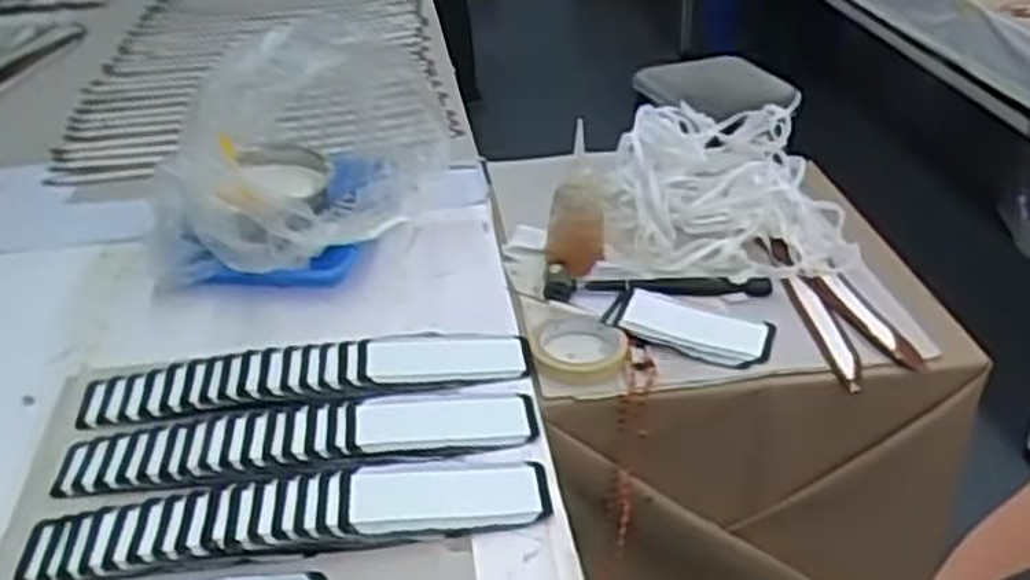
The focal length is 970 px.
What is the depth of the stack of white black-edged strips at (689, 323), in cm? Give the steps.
Edges: (609, 308), (771, 352)
Physical size: about 17.2 cm
Size in pixels = sqrt((771 - 609)^2 + (352 - 308)^2) = 168 px
Depth = focal length * physical size / size in pixels = 970 * 17.2 / 168 = 99.3 cm
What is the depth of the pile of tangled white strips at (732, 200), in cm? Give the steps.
Edges: (605, 250), (859, 250)
Physical size: about 29.8 cm
Size in pixels = 859 - 605 = 254 px
Depth = focal length * physical size / size in pixels = 970 * 29.8 / 254 = 113.8 cm
